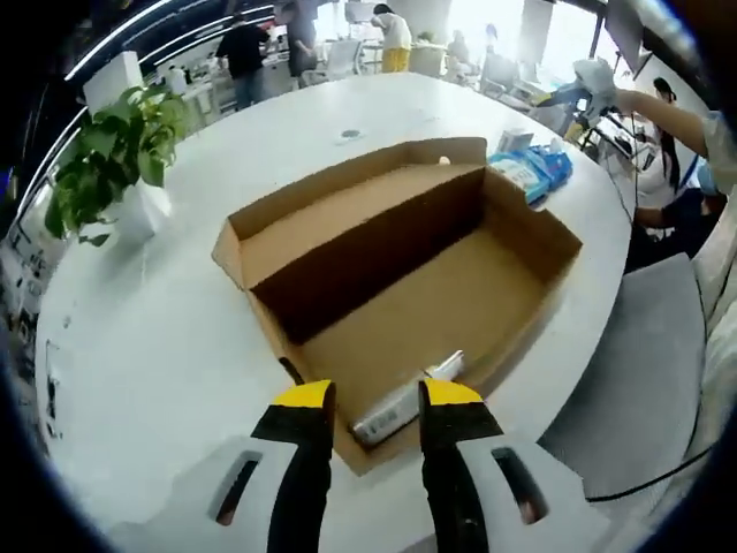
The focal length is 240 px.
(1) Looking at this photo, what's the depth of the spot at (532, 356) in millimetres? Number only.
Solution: 220
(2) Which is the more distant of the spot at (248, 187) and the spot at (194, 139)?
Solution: spot at (194, 139)
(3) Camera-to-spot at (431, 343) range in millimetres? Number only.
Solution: 231
